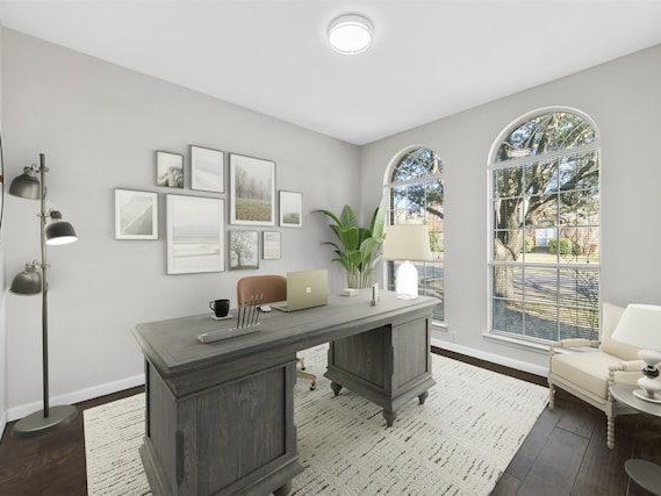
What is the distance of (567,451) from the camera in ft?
6.33

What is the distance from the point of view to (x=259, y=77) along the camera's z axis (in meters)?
2.91

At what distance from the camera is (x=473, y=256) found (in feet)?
11.6

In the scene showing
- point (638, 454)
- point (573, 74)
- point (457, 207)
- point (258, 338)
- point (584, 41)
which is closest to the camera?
point (258, 338)

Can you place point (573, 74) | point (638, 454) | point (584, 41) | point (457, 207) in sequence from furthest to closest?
point (457, 207)
point (573, 74)
point (584, 41)
point (638, 454)

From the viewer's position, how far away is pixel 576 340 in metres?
2.51

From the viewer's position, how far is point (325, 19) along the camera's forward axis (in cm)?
216

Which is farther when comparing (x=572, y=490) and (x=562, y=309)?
(x=562, y=309)

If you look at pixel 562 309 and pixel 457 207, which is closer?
pixel 562 309

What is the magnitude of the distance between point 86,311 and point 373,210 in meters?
3.68

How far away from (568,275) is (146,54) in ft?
14.4

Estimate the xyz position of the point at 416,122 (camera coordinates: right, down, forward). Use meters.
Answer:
(1.12, -1.64, 3.97)

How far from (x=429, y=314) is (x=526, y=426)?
39.5 inches

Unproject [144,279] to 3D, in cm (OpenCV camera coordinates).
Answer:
(-174, 29, 284)

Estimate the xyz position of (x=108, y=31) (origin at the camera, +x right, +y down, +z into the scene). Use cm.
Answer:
(-168, -164, 230)

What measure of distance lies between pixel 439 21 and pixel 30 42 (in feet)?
10.2

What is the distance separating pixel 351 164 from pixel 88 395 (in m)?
4.14

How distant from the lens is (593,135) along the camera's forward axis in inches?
113

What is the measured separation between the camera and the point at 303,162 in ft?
13.6

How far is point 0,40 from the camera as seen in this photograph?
2204 mm

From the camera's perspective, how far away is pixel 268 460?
1523 mm

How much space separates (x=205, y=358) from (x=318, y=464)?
111 cm

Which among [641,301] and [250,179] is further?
[250,179]
